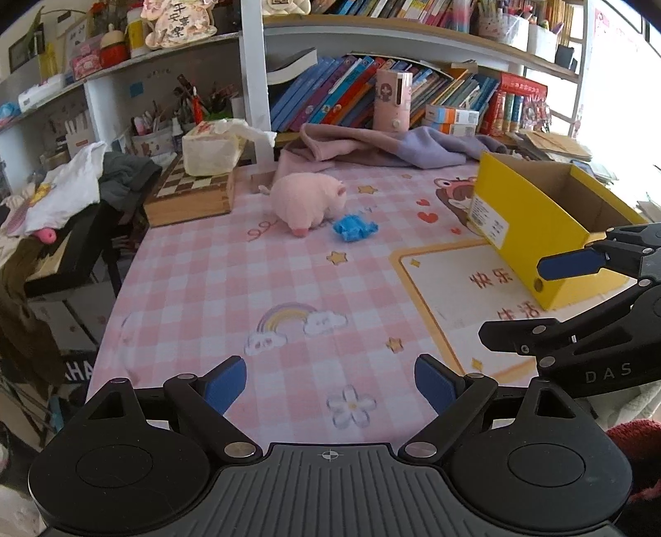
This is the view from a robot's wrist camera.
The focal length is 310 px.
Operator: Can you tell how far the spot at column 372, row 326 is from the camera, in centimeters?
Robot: 30.4 cm.
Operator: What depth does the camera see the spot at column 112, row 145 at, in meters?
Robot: 0.591 m.
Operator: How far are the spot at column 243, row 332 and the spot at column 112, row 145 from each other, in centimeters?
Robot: 69.5 cm.
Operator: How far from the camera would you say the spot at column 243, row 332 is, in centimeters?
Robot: 29.9 cm.
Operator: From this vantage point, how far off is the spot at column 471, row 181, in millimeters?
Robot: 572 mm.
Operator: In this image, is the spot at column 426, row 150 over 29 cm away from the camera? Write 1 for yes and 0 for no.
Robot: 1
